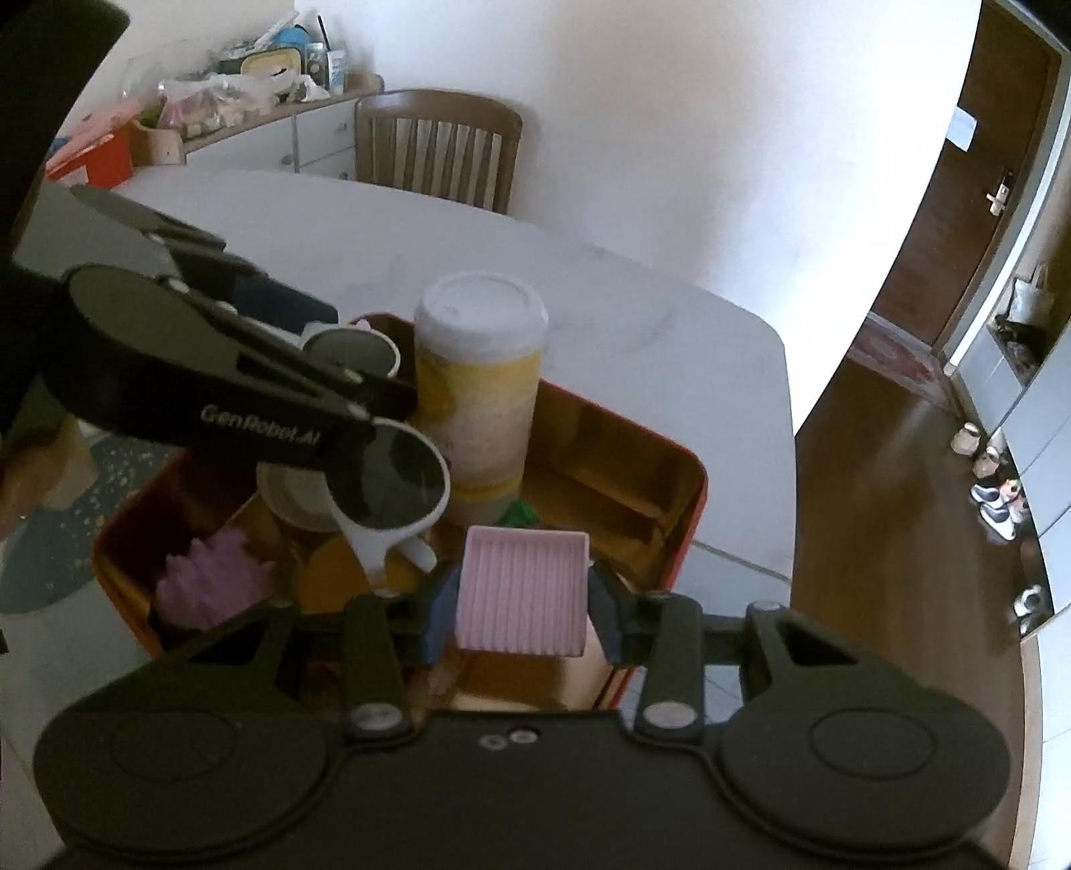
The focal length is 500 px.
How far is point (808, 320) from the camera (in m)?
1.003
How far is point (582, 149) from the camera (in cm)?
95.7
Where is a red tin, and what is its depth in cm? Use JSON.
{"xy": [690, 481], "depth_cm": 20.1}
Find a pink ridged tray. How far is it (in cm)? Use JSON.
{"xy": [519, 589], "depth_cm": 14.4}
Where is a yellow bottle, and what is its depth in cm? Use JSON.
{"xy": [478, 395], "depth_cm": 16.5}
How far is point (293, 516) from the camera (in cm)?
19.4
